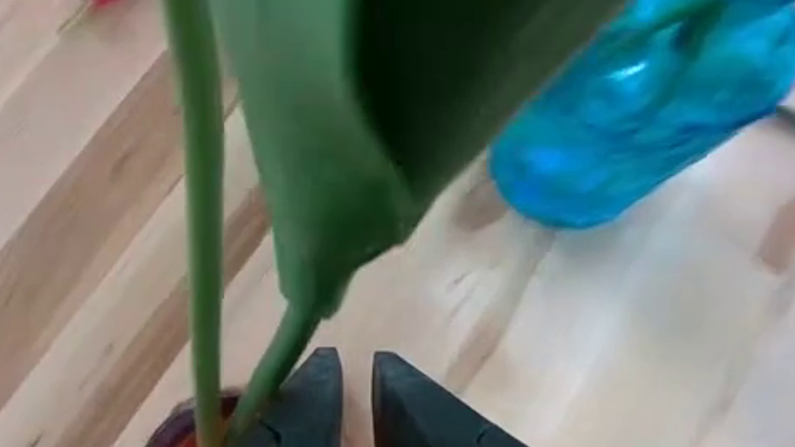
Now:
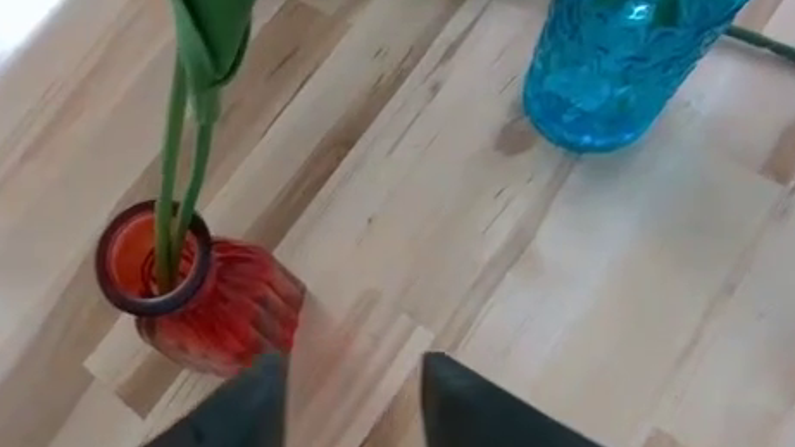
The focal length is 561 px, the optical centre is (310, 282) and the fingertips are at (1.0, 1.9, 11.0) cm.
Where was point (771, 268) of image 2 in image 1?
[771, 375]
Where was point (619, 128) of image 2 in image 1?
[607, 207]
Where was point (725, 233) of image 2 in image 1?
[719, 332]
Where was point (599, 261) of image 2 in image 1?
[578, 363]
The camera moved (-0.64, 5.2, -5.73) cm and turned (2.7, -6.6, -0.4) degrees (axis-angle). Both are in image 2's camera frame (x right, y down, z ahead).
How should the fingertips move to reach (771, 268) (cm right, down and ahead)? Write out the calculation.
In image 1: (771, 375)
Lens distortion: small
Corrected for the turn = (771, 375) rotated by (-2.7, 6.6, 0.4) degrees = (896, 418)
Shift in y = 418 - 268 = 150 px
Pixels from centre = 418 - 282 = 136 px
Depth = (focal length * move down - pixels from centre * move ahead) / shift = (561 * 5.2 - 136 * (-5.73)) / 150 = (2917.2 - (-779.28)) / 150 = 3696.48 / 150 = 24.6 cm
Right of the camera ~ 20.5 cm
Down from the camera ~ -0.6 cm
Offset = (right, down, depth) - fingertips = (20.5, -0.6, 24.6) - (1.0, 1.9, 11.0) = (19.5, -2.5, 13.6) cm
Would the fingertips close on that exact spot? no
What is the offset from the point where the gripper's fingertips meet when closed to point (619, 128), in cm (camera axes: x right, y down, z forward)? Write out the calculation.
In image 1: (607, 207)
Lens distortion: small
Corrected for the turn = (607, 207) rotated by (-2.7, 6.6, 0.4) degrees = (694, 232)
Shift in y = 232 - 128 = 104 px
Pixels from centre = 232 - 282 = -50 px
Depth = (focal length * move down - pixels from centre * move ahead) / shift = (561 * 5.2 - (-50) * (-5.73)) / 104 = (2917.2 - 286.5) / 104 = 2630.7 / 104 = 25.3 cm
Right of the camera ~ 14.1 cm
Down from the camera ~ -7.0 cm
Offset = (right, down, depth) - fingertips = (14.1, -7.0, 25.3) - (1.0, 1.9, 11.0) = (13.1, -8.9, 14.3) cm
Would the fingertips close on that exact spot? no
